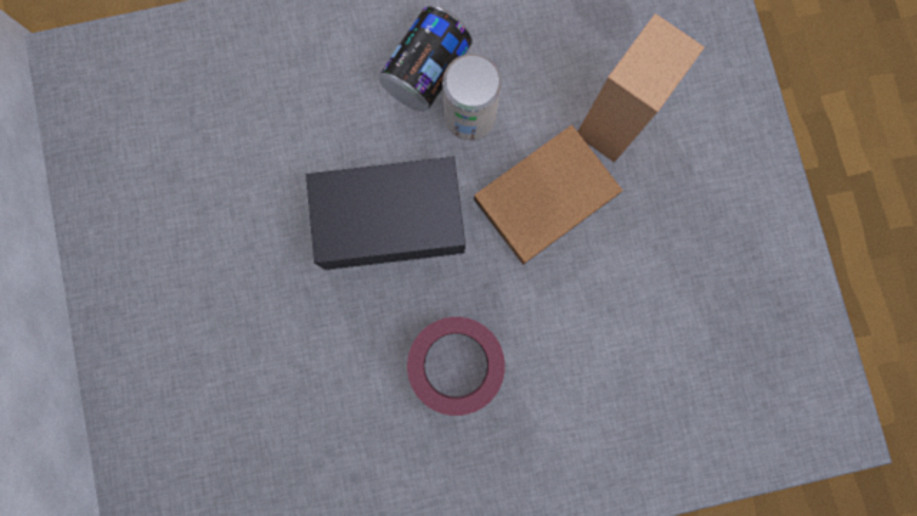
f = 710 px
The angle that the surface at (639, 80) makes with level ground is 0°.
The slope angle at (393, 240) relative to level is 0°.
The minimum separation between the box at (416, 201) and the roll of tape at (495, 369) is 3 inches.
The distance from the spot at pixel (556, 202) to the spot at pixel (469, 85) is 7 inches.
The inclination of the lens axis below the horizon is 82°.
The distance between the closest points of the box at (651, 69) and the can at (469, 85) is 4 inches.
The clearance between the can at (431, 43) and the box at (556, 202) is 5 inches.
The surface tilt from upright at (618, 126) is 0°.
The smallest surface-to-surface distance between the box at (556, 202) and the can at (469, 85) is 2 inches.
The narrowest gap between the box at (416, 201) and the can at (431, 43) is 3 inches.
